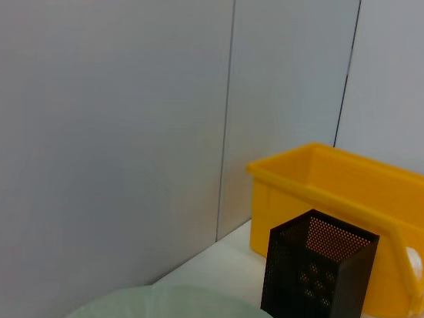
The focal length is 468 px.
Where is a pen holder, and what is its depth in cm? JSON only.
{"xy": [318, 281], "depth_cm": 40.5}
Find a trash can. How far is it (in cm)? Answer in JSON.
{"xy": [347, 193], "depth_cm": 60.1}
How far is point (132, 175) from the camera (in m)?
0.447
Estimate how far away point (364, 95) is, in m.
0.835
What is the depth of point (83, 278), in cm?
43.6
